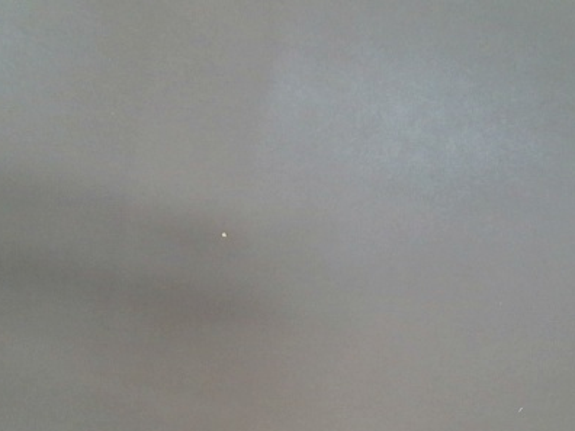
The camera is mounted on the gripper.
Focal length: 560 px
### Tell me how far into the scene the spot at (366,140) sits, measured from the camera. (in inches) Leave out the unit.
23.5

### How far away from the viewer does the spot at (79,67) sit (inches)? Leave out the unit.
23.6

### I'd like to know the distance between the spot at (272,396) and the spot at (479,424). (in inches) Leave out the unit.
9.5

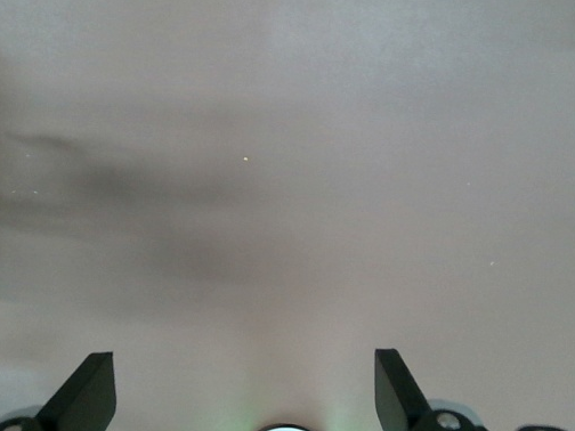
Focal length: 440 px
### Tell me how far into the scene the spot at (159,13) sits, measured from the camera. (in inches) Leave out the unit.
21.6

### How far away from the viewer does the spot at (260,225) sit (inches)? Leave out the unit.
25.4

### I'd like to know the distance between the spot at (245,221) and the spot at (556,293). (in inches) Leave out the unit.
18.7

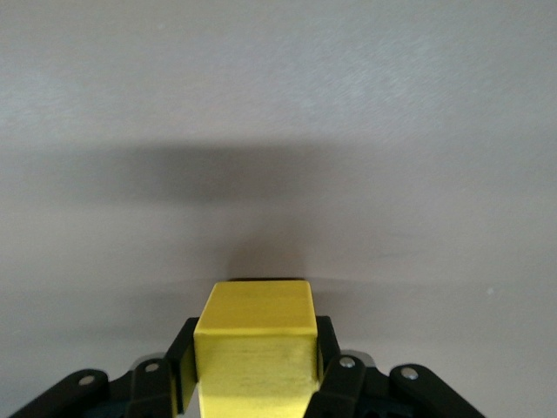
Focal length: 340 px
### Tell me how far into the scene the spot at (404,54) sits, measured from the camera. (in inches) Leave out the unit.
6.0

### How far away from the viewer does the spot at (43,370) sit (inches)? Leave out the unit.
7.9

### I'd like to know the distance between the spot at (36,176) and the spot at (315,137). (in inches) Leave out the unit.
5.7

